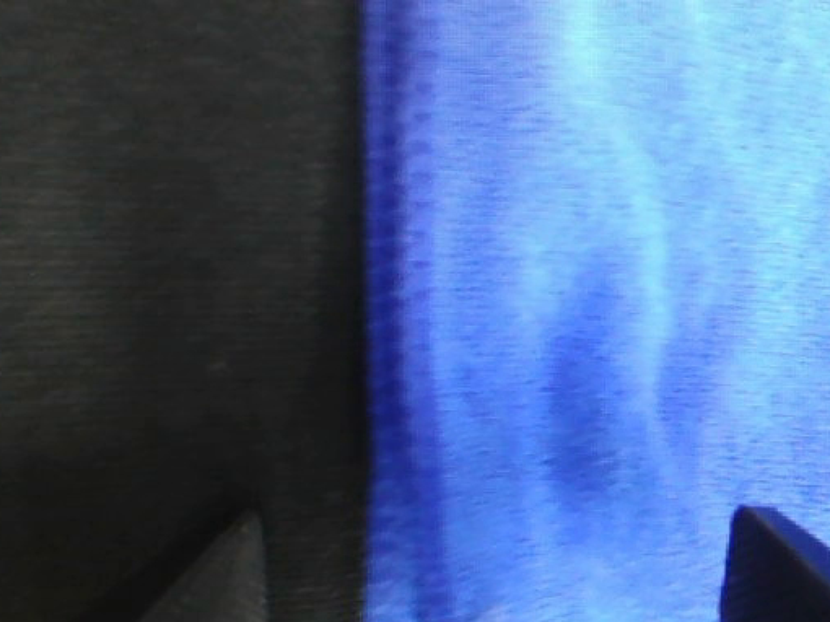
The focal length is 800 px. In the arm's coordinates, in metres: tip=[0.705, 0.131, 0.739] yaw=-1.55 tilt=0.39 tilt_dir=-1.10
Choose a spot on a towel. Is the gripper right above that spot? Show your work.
Towel: pixel (694, 245)
Spot straight below the gripper: (476, 547)
Gap right in the image ≈ 0.037 m
Gap up in the image ≈ 0.048 m
Image right, in the arm's axes = (cos(yaw), sin(yaw)) = (cos(-1.55), sin(-1.55)) = (0.021, -1.000)
Image up, in the arm's axes = (-sin(yaw), cos(yaw)) = (1.000, 0.021)
Move = gap right · image right + gap up · image up = 0.037 · (0.021, -1.000) + 0.048 · (1.000, 0.021) = (0.049, -0.036) m
Target = tip + move = (0.705, 0.131) + (0.049, -0.036) = (0.754, 0.095) m
Distance to move = √(0.049² + (-0.036)²) = 0.061 m
Lined up (within 0.02 m)? 0.061 ≥ 0.02, so no
